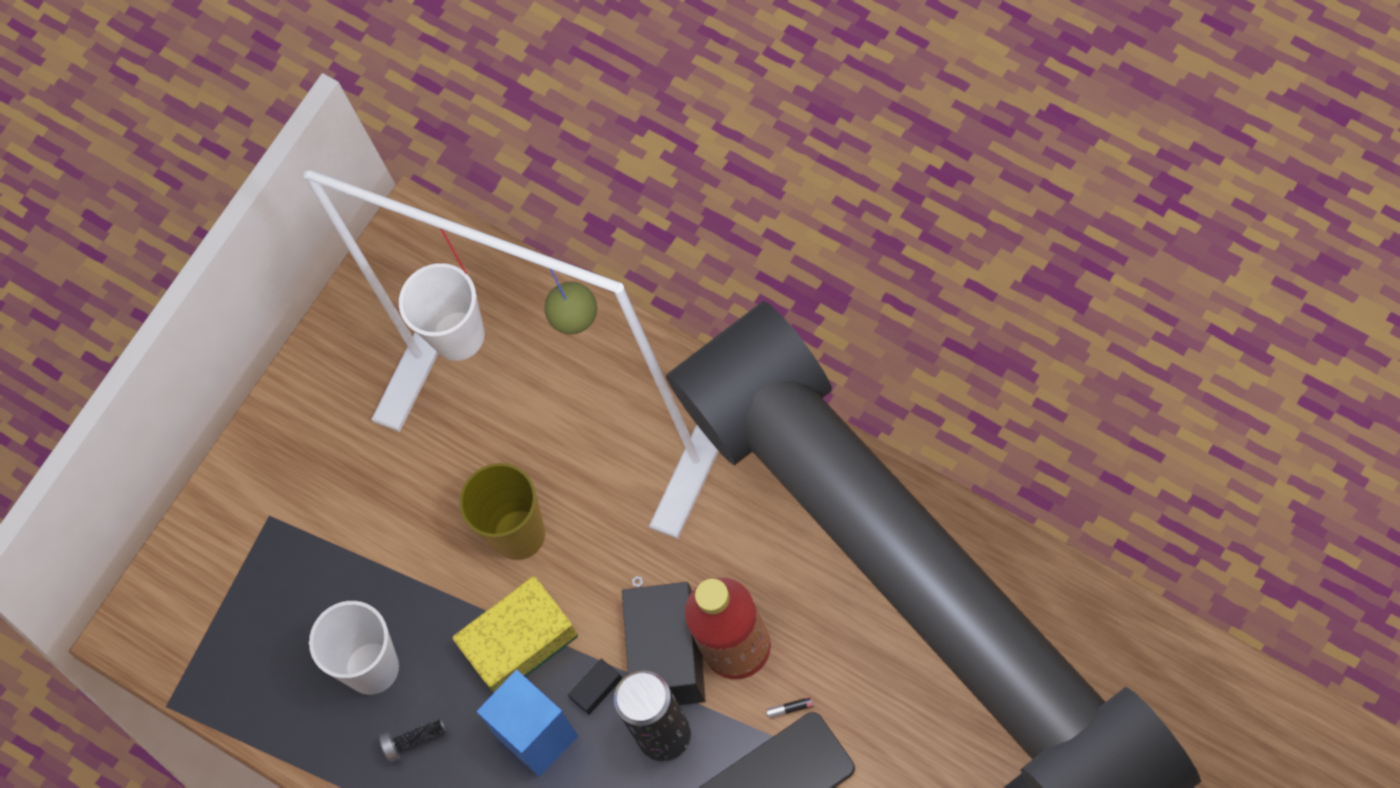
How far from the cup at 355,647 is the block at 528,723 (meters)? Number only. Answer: 0.23
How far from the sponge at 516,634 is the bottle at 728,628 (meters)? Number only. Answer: 0.24
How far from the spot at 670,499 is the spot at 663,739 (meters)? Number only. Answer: 0.27
